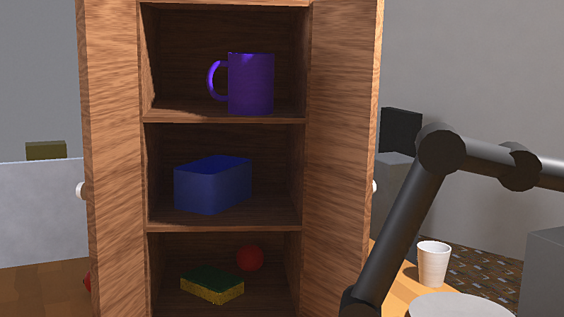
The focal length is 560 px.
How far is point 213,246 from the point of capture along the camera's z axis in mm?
1234

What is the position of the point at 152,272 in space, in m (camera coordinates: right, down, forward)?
(-0.234, 0.205, 1.005)

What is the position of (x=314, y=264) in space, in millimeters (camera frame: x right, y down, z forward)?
(55, 178, 940)

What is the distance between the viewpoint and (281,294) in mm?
1102

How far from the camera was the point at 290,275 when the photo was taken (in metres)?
1.116

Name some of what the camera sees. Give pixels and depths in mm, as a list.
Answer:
- sponge [212, 284]: 1066 mm
- mug [247, 83]: 909 mm
- plate [463, 316]: 1044 mm
- bin [212, 187]: 981 mm

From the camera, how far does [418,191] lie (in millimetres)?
703

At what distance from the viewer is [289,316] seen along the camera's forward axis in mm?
1016

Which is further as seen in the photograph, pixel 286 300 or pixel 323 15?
pixel 286 300

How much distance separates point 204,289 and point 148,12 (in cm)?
51.8

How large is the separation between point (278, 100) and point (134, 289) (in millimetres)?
467

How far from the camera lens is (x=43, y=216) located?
1485 mm

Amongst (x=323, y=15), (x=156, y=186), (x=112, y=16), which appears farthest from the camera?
(x=156, y=186)

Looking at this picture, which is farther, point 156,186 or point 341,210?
point 156,186

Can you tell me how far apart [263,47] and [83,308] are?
619mm

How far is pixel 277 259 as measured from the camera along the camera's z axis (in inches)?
49.42

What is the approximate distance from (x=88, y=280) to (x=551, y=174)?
0.828 meters

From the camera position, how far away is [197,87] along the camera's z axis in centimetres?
115.3
